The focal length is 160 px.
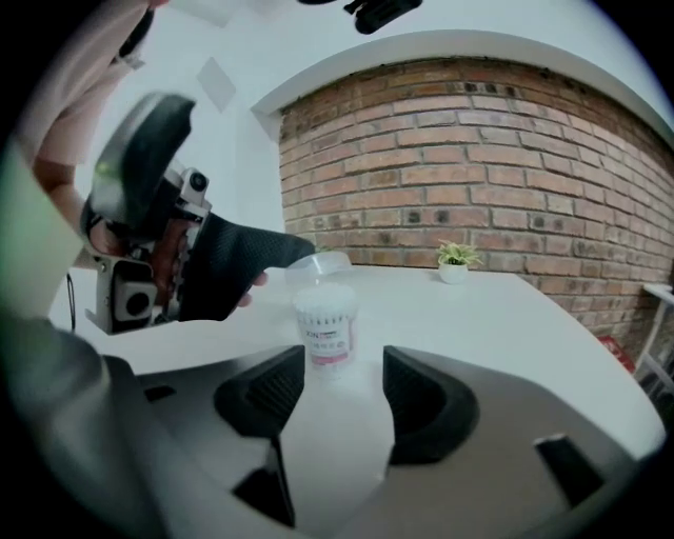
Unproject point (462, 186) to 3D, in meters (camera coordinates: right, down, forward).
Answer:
(0.317, -0.210, 0.334)

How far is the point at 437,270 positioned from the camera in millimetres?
401

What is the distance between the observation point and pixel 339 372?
114 mm

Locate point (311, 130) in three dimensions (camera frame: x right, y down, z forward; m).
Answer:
(-0.120, -0.518, 0.486)

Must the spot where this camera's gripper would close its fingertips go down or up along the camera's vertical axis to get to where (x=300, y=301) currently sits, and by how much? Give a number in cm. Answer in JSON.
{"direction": "up", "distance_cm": 2.6}

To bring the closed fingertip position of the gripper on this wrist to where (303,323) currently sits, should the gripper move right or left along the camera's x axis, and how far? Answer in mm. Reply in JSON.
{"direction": "left", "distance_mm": 21}

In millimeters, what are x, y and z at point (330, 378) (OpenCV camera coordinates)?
(-11, 94, 116)

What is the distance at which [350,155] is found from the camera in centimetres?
45.0

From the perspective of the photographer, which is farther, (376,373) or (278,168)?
(278,168)

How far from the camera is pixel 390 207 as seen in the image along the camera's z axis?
1.439 ft

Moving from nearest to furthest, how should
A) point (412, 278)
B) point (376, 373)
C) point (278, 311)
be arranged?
point (376, 373)
point (278, 311)
point (412, 278)

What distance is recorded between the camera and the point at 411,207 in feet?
1.349

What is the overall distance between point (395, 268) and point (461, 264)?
19.3 cm

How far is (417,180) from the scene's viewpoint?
38.4 centimetres

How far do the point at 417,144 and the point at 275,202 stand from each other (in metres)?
0.551

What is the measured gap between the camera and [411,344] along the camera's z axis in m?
0.158

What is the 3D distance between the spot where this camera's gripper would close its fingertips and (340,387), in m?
0.051

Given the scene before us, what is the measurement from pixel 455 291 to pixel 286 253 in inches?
12.12

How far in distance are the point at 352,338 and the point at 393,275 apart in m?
0.312

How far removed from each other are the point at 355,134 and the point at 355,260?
42.1cm

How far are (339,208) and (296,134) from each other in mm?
386

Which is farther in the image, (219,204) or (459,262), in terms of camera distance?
(219,204)

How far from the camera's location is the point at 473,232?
348 millimetres

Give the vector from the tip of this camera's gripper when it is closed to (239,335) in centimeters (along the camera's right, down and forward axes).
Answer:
(-13.9, 4.5, 8.4)

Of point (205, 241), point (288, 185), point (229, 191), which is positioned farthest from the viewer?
point (288, 185)

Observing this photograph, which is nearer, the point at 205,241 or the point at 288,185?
the point at 205,241

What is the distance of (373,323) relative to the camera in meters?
0.207
